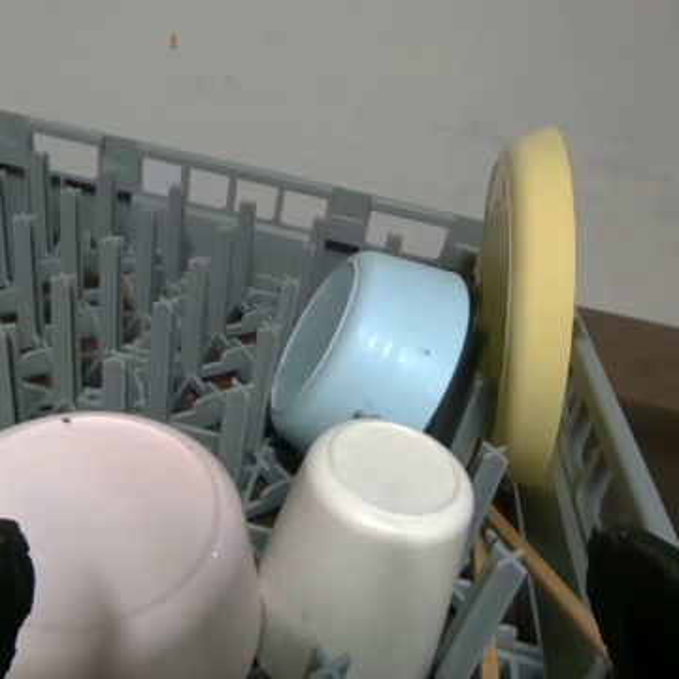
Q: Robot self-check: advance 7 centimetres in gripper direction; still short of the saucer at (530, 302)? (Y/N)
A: Y
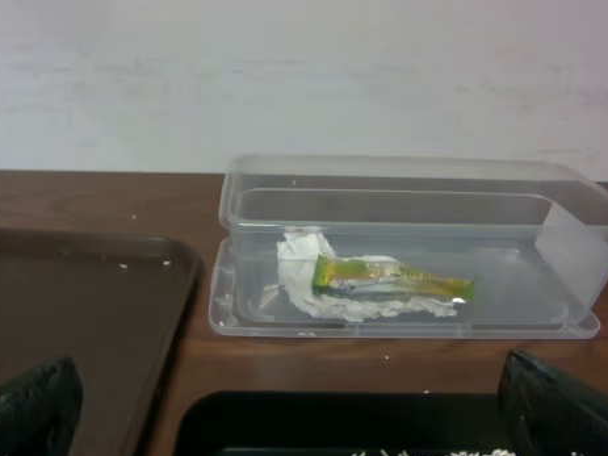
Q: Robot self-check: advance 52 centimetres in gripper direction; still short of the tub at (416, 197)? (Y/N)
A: N
